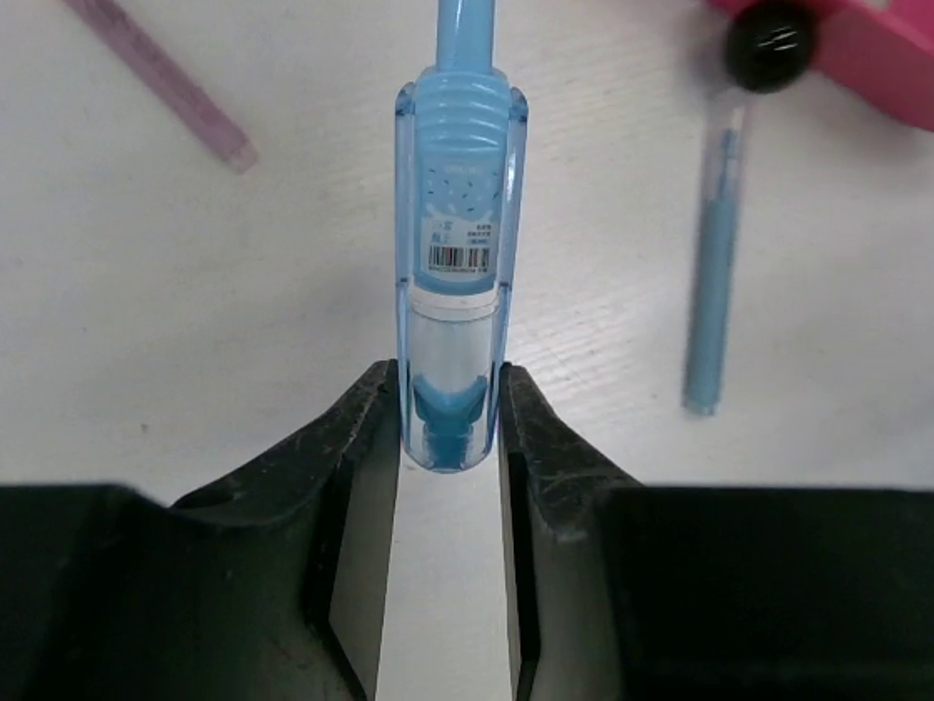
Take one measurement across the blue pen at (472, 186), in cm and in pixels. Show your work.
Real size ≈ 2.7 cm
Edges: (396, 186), (521, 186)
Size in the image = 521 - 396 = 125 px
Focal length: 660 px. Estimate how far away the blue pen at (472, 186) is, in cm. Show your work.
Depth = focal length · real size / size in the image = 660 · 2.7 / 125 = 14.3 cm
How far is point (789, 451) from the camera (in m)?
0.26
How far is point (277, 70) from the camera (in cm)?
22.2
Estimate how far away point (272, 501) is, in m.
0.07
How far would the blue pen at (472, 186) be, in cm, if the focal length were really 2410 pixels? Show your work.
Depth = focal length · real size / size in the image = 2410 · 2.7 / 125 = 52.1 cm
